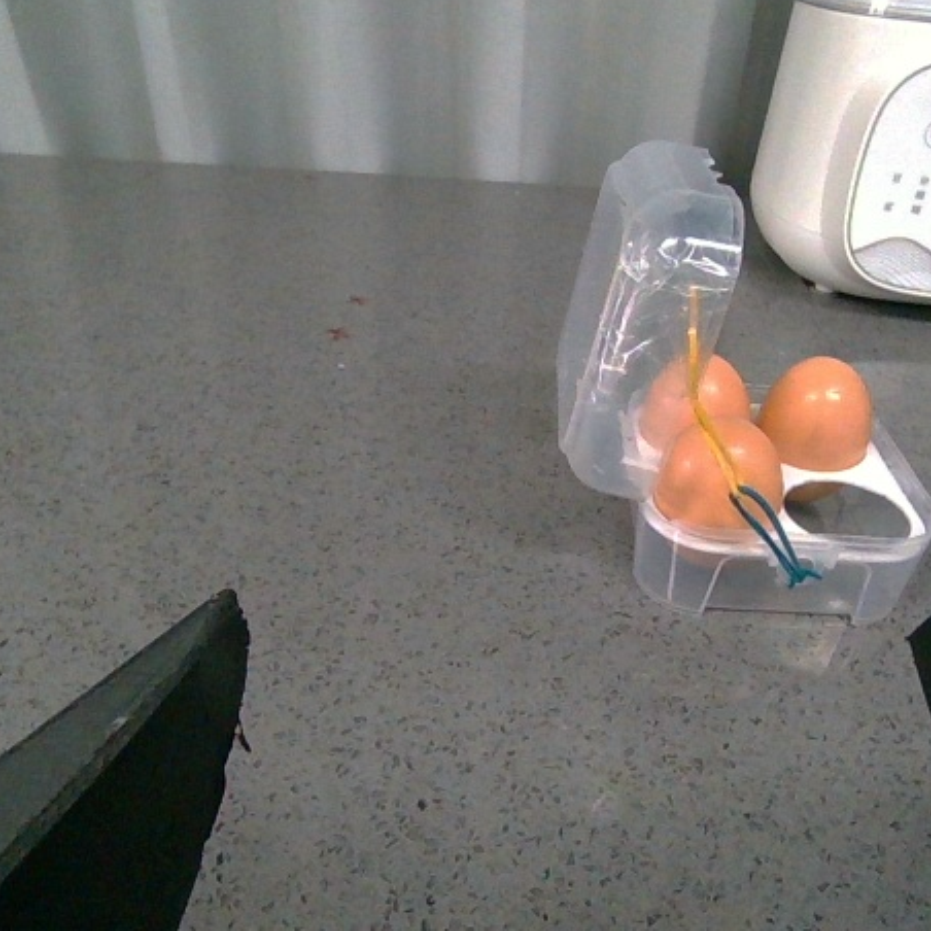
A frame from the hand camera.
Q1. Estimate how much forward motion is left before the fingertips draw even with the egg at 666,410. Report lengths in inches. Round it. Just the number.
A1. 5

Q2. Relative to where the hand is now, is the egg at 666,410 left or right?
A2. right

